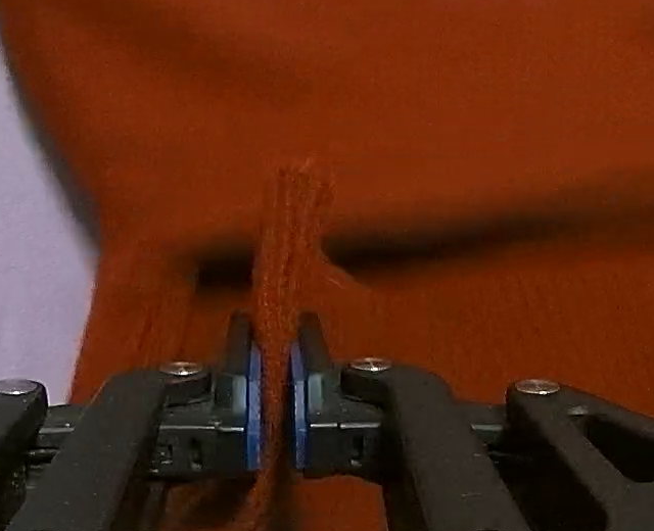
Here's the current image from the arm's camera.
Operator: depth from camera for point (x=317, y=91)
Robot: ~10.4 inches
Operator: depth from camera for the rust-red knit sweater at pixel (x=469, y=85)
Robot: ~11.0 inches
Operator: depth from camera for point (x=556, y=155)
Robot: ~10.2 inches
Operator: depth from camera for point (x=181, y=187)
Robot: ~9.0 inches
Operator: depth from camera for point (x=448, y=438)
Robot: ~3.5 inches
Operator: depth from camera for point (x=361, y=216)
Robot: ~8.9 inches
